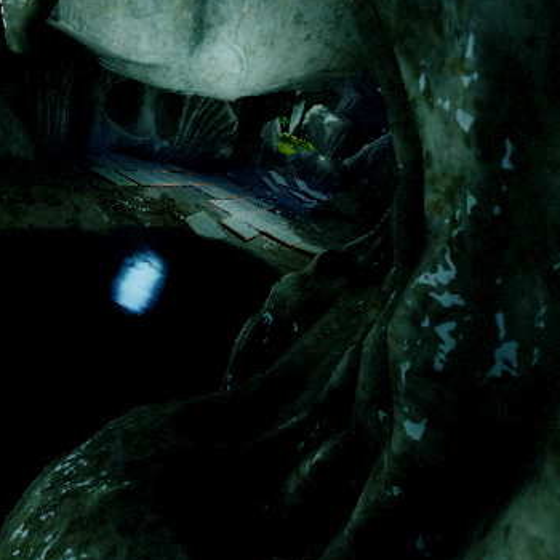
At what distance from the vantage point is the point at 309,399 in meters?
1.74

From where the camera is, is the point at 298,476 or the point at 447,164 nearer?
the point at 447,164

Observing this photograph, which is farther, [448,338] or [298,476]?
[298,476]

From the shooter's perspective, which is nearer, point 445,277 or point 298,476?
point 445,277

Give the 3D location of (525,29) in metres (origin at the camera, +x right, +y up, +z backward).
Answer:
(0.27, 0.27, -0.57)

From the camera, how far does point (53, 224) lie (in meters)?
7.88

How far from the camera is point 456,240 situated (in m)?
0.75

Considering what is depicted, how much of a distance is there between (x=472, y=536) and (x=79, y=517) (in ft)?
2.83

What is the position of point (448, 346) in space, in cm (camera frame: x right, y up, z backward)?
(26, -10, -78)

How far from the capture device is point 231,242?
1126 centimetres

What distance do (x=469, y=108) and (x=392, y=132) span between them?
1.10 feet

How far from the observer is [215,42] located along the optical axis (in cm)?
610

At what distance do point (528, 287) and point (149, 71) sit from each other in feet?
22.4

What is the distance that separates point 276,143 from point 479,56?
831 inches

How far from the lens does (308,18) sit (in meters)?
6.37

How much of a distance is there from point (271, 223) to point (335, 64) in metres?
6.54

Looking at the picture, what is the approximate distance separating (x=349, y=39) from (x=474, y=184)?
6.99 metres

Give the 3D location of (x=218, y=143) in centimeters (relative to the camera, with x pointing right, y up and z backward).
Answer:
(-176, 392, -1471)

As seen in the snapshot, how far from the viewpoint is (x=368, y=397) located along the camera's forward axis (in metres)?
1.08

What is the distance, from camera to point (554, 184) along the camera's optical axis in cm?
64

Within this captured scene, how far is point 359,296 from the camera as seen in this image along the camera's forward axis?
9.62 ft
